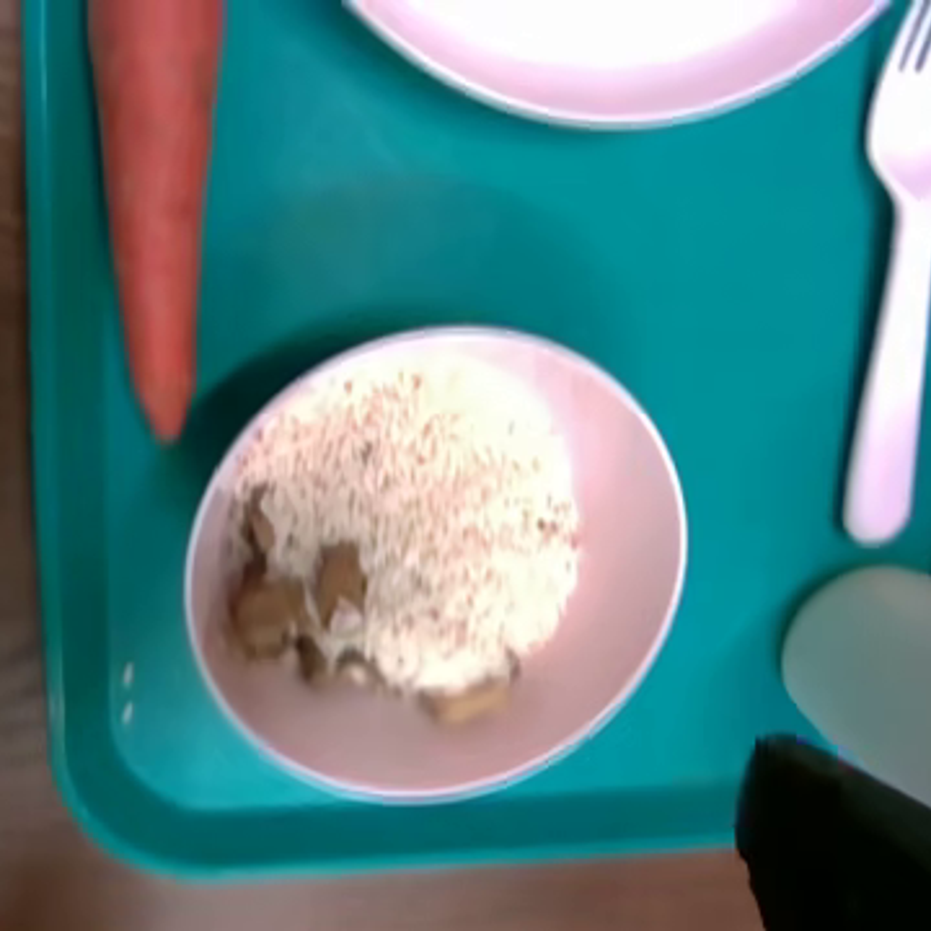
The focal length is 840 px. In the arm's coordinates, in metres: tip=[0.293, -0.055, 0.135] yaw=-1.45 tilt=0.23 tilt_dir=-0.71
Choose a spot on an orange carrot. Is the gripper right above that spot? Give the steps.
Orange carrot: pixel (156, 179)
Going straight down, the gripper lands at: (256, 458)
Gap right in the image ≈ -0.021 m
Gap up in the image ≈ 0.067 m
Image right, in the arm's axes = (cos(yaw), sin(yaw)) = (cos(-1.45), sin(-1.45)) = (0.121, -0.993)
Image up, in the arm's axes = (-sin(yaw), cos(yaw)) = (0.993, 0.121)
Move = gap right × image right + gap up × image up = -0.021 × (0.121, -0.993) + 0.067 × (0.993, 0.121) = (0.064, 0.029) m
Target = tip + move = (0.293, -0.055) + (0.064, 0.029) = (0.357, -0.026) m
Length of the move = √(0.064² + 0.029²) = 0.070 m
Lined up (within 0.02 m)? 0.070 ≥ 0.02, so no
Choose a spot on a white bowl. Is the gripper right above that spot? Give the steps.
White bowl: pixel (435, 559)
Going straight down, the gripper lands at: (256, 458)
Gap right in the image ≈ 0.046 m
Gap up in the image ≈ -0.027 m
Image right, in the arm's axes = (cos(yaw), sin(yaw)) = (cos(-1.45), sin(-1.45)) = (0.121, -0.993)
Image up, in the arm's axes = (-sin(yaw), cos(yaw)) = (0.993, 0.121)
Move = gap right × image right + gap up × image up = 0.046 × (0.121, -0.993) + (-0.027) × (0.993, 0.121) = (-0.021, -0.049) m
Target = tip + move = (0.293, -0.055) + (-0.021, -0.049) = (0.272, -0.104) m
Length of the move = √((-0.021)² + (-0.049)²) = 0.053 m
Lined up (within 0.02 m)? 0.053 ≥ 0.02, so no
